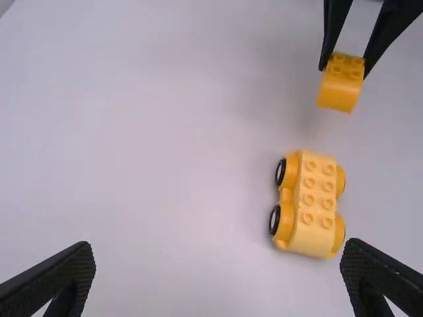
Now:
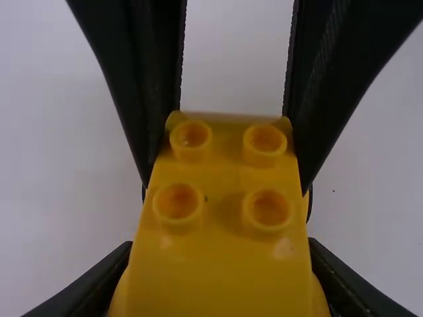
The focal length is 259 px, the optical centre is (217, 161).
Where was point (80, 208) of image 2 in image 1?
[248, 172]
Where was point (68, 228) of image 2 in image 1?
[244, 180]
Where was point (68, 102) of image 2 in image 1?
[230, 111]
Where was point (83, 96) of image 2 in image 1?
[237, 108]
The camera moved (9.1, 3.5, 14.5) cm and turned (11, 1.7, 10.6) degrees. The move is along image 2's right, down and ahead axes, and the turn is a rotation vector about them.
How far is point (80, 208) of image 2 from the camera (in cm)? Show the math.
In image 1: (248, 172)
Lens distortion: small
With the camera's turn undone = (248, 172) rotated by (-11, -1.7, -10.6) degrees = (247, 217)
Parallax in x = 247 - 80 = 167 px
Pixels from centre = 247 - 217 = 30 px
Depth = (focal length * move right - pixels from centre * move ahead) / parallax = (259 * 9.1 - 30 * 14.5) / 167 = (2356.9 - 435) / 167 = 1921.9 / 167 = 11.5 cm
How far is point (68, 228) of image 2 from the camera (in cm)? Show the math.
In image 1: (244, 180)
Lens distortion: small
With the camera's turn undone = (244, 180) rotated by (-11, -1.7, -10.6) degrees = (245, 226)
Parallax in x = 245 - 68 = 177 px
Pixels from centre = 245 - 217 = 28 px
Depth = (focal length * move right - pixels from centre * move ahead) / parallax = (259 * 9.1 - 28 * 14.5) / 177 = (2356.9 - 406) / 177 = 1950.9 / 177 = 11.0 cm
